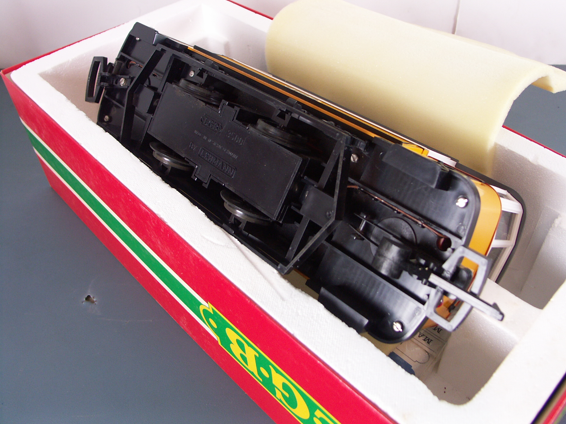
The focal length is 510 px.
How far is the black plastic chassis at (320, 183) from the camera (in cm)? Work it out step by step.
Opposite edges: (87, 77), (503, 315)
Actual size ≈ 29.5 cm
Size in pixels = sqrt((503 - 87)^2 + (315 - 77)^2) = 479 px
Depth = focal length * actual size / size in pixels = 510 * 29.5 / 479 = 31.4 cm
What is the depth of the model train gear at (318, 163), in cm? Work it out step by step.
Opposite edges: (87, 77), (502, 319)
Actual size ≈ 31.9 cm
Size in pixels = sqrt((502 - 87)^2 + (319 - 77)^2) = 480 px
Depth = focal length * actual size / size in pixels = 510 * 31.9 / 480 = 33.9 cm
